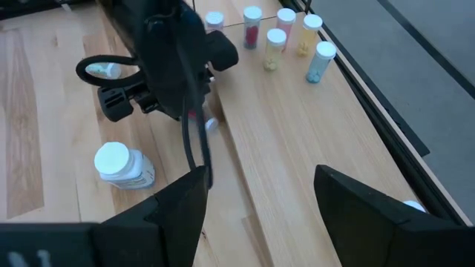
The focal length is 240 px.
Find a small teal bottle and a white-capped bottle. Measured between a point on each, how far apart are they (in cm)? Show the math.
Small teal bottle: at (325, 53), depth: about 31.4 cm
White-capped bottle: at (124, 167), depth: about 26.9 cm
Gap in the image plane: about 28.0 cm
Depth gap = 31.4 - 26.9 = 4.5 cm
Total distance = sqrt(gap in the image plane^2 + depth gap^2) = sqrt(28.0^2 + 4.5^2) = 28.4 cm
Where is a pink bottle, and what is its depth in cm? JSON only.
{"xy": [286, 14], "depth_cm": 34.0}
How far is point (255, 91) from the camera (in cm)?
36.1
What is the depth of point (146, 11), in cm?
16.6
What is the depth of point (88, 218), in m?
0.322
